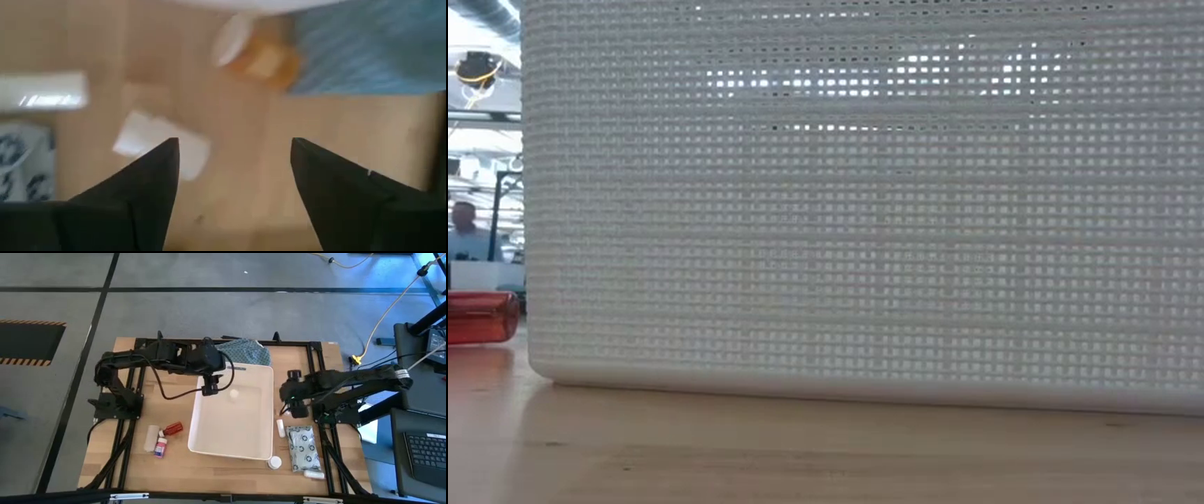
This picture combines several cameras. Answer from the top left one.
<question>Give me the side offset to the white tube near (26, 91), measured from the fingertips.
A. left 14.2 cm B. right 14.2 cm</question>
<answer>A</answer>
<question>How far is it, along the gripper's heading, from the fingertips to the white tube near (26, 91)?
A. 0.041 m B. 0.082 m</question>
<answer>B</answer>
